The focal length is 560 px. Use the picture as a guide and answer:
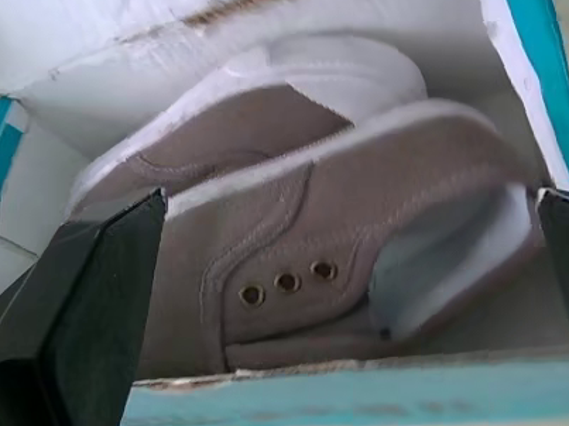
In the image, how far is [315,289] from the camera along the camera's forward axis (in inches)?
6.58

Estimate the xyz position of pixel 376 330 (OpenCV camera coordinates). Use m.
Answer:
(0.028, 0.036, 0.169)

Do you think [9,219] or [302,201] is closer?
[302,201]

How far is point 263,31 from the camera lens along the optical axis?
0.621ft

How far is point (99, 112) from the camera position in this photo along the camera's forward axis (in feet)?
0.751

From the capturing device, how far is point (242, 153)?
195 mm

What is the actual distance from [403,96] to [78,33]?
11.7cm

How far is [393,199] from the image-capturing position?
6.25 inches

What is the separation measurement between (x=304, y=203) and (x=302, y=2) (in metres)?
0.067

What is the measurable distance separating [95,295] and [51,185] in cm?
18.0

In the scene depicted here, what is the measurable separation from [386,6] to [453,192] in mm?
67

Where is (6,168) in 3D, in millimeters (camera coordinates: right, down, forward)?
(-107, -17, 216)

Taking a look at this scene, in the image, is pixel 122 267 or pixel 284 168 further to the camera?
pixel 284 168

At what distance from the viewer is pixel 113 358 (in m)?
0.078

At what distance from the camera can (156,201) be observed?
10.1 cm

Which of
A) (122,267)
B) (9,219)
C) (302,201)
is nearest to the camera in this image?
(122,267)

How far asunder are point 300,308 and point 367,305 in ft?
0.067

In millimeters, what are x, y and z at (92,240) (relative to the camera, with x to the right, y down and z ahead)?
(-26, 4, 76)

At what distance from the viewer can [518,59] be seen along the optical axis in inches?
5.12

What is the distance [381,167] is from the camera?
160 mm

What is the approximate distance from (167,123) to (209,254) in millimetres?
56

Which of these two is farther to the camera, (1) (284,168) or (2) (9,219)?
(2) (9,219)

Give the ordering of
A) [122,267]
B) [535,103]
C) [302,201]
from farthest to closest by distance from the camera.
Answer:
[302,201] → [535,103] → [122,267]
